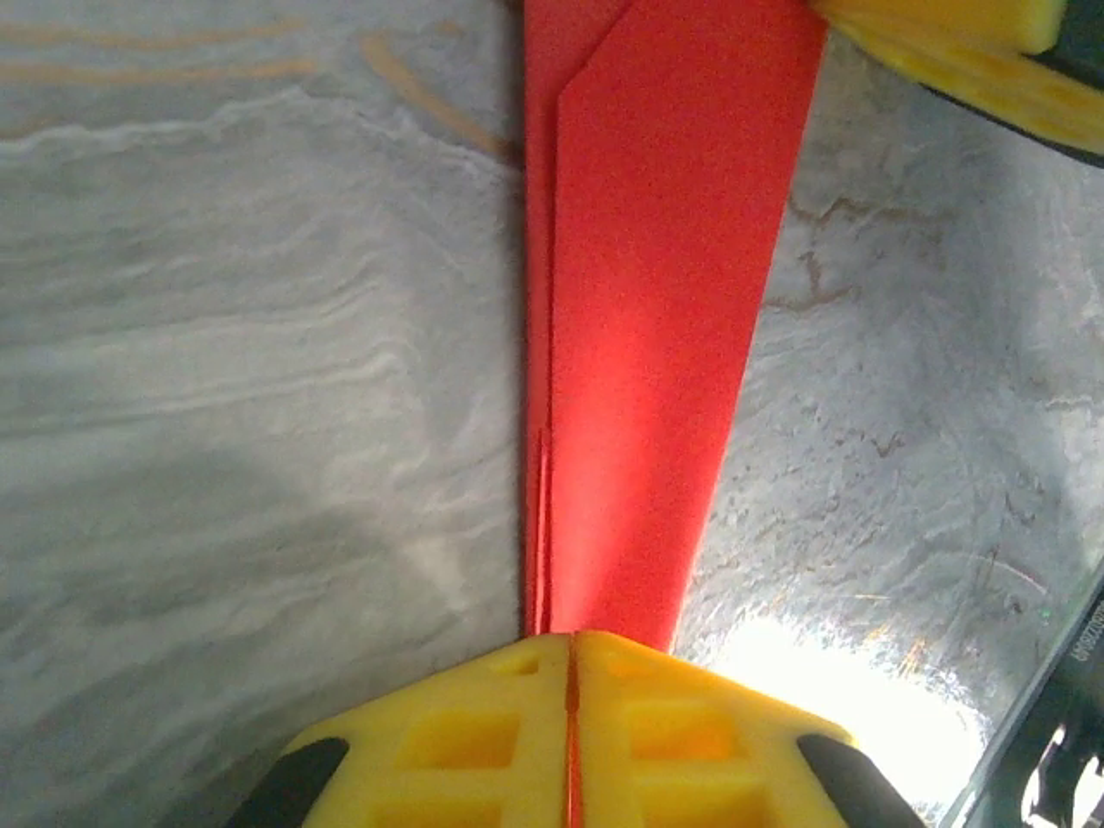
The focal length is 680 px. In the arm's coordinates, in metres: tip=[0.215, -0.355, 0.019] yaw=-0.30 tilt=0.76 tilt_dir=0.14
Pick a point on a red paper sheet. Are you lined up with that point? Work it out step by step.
Red paper sheet: at (668, 104)
Going straight down, the gripper lands at: (548, 656)
Error right in the picture ≈ 0.016 m
Error up in the picture ≈ 0.076 m
Picture right, in the arm's axes = (cos(yaw), sin(yaw)) = (cos(-0.30), sin(-0.30)) = (0.955, -0.296)
Picture up, in the arm's axes = (-sin(yaw), cos(yaw)) = (0.296, 0.955)
Move = error right × picture right + error up × picture up = 0.016 × (0.955, -0.296) + 0.076 × (0.296, 0.955) = (0.038, 0.068) m
Target = tip + move = (0.215, -0.355) + (0.038, 0.068) = (0.253, -0.287) m
Distance to move = √(0.038² + 0.068²) = 0.078 m
Lined up (within 0.02 m)? 0.078 ≥ 0.02, so no
